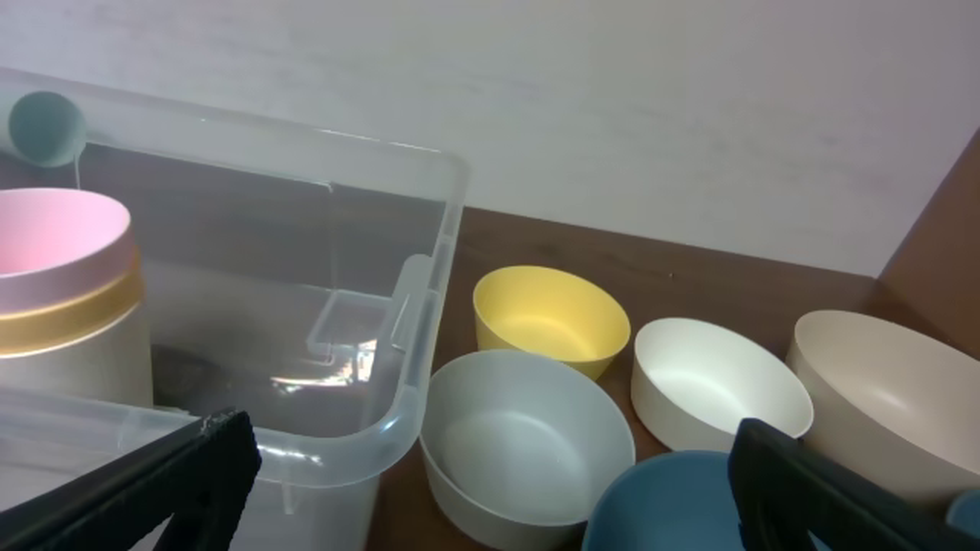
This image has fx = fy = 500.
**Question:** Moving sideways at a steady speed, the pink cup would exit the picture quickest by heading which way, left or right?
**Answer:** Left.

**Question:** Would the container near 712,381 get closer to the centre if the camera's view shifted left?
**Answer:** No.

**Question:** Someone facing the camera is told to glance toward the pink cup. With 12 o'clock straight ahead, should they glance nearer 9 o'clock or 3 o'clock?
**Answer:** 3 o'clock.

